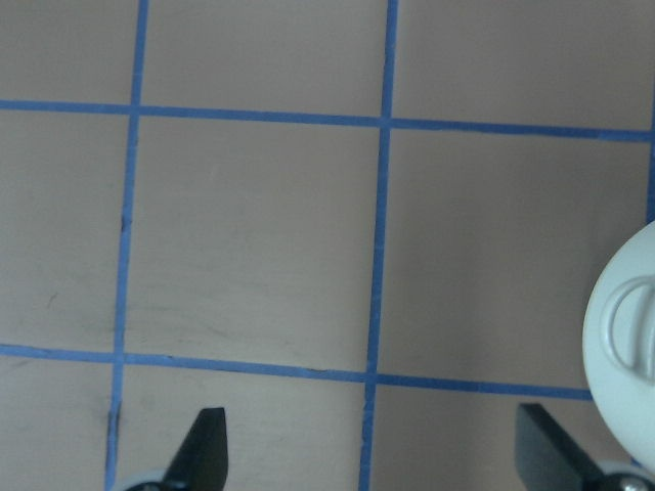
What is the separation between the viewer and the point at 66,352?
0.455m

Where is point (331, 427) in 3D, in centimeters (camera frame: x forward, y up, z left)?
(43.9, -16.9, 0.1)

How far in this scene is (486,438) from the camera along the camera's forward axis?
1.411 feet

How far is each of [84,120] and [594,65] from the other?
48.5 centimetres

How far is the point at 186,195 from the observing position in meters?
0.452

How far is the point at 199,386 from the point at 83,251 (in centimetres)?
17.2

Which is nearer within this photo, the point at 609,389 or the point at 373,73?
the point at 609,389

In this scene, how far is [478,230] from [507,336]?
0.327 ft

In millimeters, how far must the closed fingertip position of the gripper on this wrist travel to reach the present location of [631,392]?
266

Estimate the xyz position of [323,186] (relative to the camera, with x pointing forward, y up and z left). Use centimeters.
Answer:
(44.5, 5.5, 0.8)

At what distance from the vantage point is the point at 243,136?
45.1 centimetres

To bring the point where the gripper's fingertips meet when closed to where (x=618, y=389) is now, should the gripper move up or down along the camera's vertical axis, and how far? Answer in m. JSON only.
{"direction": "down", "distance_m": 0.048}

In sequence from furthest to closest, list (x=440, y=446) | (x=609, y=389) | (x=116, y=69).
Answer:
(x=116, y=69) → (x=440, y=446) → (x=609, y=389)

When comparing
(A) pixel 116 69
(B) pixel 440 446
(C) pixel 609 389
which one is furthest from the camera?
(A) pixel 116 69

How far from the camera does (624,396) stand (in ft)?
1.123

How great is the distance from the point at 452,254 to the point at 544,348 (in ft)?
0.388

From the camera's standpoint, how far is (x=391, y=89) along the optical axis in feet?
1.456

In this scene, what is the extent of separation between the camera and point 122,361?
1.482ft

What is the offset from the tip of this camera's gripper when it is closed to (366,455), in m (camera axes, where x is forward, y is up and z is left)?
(0.276, -0.136, -0.020)

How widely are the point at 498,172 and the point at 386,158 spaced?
0.342ft

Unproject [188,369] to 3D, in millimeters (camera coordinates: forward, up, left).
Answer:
(448, -118, 135)

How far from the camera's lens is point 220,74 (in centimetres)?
45.4

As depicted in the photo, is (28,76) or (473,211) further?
(28,76)

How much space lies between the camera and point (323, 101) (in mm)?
447

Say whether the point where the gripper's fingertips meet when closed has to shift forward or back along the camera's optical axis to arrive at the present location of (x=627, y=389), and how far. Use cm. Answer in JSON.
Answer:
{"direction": "forward", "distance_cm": 17.6}

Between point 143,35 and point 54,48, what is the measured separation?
9.1 centimetres

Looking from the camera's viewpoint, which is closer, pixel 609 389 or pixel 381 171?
pixel 609 389
